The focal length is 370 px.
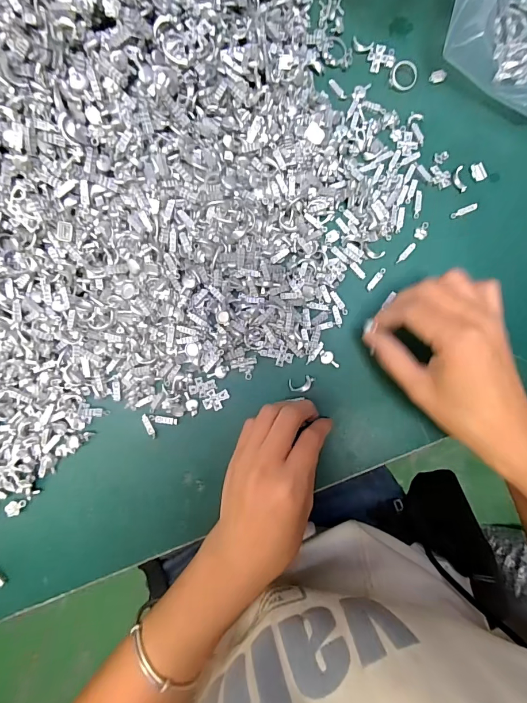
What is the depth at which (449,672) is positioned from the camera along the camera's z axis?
178mm

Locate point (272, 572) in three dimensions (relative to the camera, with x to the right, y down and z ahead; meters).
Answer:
(0.006, 0.145, 0.246)

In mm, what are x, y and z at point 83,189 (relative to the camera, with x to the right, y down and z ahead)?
(-120, -108, 247)

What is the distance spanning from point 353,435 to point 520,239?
0.697 feet

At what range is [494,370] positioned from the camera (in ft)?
0.703

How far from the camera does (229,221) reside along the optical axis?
0.896 ft

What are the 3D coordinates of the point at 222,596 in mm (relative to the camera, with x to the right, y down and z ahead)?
(-27, 164, 251)

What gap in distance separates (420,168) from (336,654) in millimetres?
343

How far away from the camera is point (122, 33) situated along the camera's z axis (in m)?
0.223

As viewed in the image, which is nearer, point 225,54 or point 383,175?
point 225,54

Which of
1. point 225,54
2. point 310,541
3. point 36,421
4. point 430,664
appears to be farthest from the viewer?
point 310,541

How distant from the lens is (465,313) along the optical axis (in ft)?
0.731

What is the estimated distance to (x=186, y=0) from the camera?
241mm

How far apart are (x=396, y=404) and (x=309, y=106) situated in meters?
0.254

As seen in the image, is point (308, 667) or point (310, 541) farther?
point (310, 541)

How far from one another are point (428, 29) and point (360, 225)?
18.6 cm

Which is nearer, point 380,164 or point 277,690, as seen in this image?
point 277,690

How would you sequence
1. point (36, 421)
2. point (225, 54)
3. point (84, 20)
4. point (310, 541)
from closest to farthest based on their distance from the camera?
1. point (84, 20)
2. point (225, 54)
3. point (36, 421)
4. point (310, 541)

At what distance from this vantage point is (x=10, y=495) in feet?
0.957

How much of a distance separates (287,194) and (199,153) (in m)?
0.071

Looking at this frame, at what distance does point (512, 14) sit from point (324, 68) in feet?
0.536

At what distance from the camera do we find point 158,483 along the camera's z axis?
297 millimetres

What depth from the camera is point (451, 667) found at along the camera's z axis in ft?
0.593
